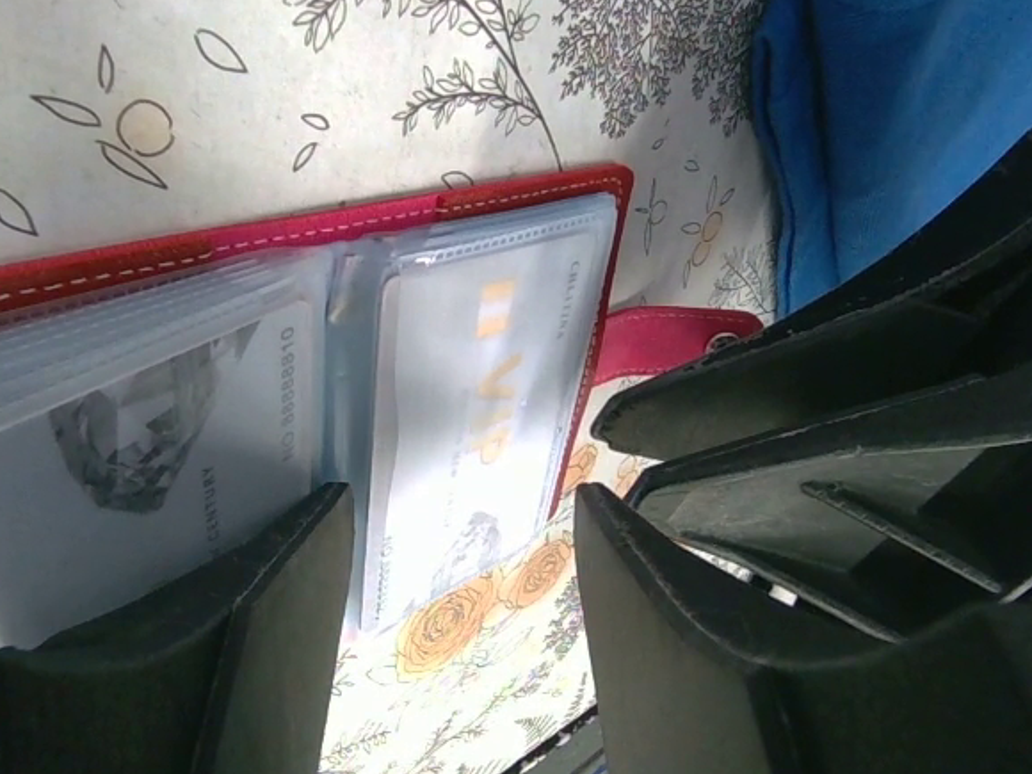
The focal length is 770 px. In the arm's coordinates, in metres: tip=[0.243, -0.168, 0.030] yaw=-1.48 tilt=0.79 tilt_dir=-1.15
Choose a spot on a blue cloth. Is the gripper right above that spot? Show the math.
Blue cloth: at (924, 54)
Spot straight below the gripper: (432, 465)
Gap right in the image ≈ 0.144 m
Gap up in the image ≈ 0.059 m
Image right, in the arm's axes = (cos(yaw), sin(yaw)) = (cos(-1.48), sin(-1.48)) = (0.091, -0.996)
Image up, in the arm's axes = (-sin(yaw), cos(yaw)) = (0.996, 0.091)
Move = gap right · image right + gap up · image up = 0.144 · (0.091, -0.996) + 0.059 · (0.996, 0.091) = (0.072, -0.138) m
Goal = tip + move = (0.243, -0.168) + (0.072, -0.138) = (0.315, -0.306) m
Length of the move = √(0.072² + (-0.138)²) = 0.156 m
Lined up (within 0.02 m)? 0.156 ≥ 0.02, so no
